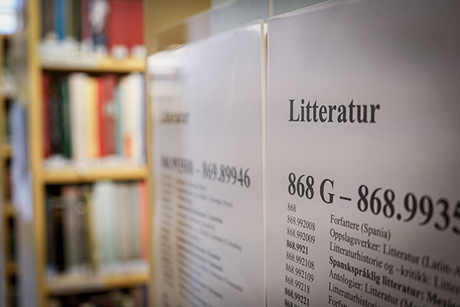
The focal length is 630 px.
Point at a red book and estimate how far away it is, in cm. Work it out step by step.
Position in the image: (46, 114)
Edges: (45, 74), (47, 156)
Apparent size = √((47 - 45)² + (156 - 74)²) = 82 px
Real size ≈ 22.7 cm
Depth = focal length · real size / apparent size = 630 · 22.7 / 82 = 174.4 cm
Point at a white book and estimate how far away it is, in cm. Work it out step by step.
Position in the image: (78, 115)
Edges: (77, 73), (79, 160)
Apparent size = √((79 - 77)² + (160 - 73)²) = 87 px
Real size ≈ 24.4 cm
Depth = focal length · real size / apparent size = 630 · 24.4 / 87 = 176.7 cm
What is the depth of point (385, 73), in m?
0.845
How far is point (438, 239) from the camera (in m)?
0.823
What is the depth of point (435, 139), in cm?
82.2
